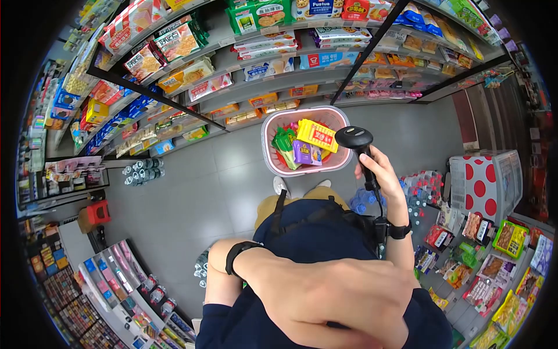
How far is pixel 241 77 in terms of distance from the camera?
0.736m

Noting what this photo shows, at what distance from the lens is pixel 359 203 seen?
1387mm

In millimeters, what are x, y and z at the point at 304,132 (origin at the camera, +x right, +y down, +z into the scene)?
(73, -232, 804)

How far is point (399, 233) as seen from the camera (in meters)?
0.363

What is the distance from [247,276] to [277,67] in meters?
0.808

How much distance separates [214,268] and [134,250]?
2.221m

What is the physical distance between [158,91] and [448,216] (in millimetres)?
1914

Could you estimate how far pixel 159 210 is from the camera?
183.3 cm

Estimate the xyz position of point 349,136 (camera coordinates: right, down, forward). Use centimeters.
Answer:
(13.6, -10.5, 37.9)

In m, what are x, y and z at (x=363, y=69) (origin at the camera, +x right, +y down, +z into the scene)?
(0.454, -0.685, 0.850)

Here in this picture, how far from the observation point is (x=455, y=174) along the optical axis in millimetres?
1426

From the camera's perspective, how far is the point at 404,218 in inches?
13.97

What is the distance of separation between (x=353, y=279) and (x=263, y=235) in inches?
16.94

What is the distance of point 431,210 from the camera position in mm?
1245

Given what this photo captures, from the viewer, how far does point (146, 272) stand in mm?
1504

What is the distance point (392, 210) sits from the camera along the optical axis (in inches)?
14.43
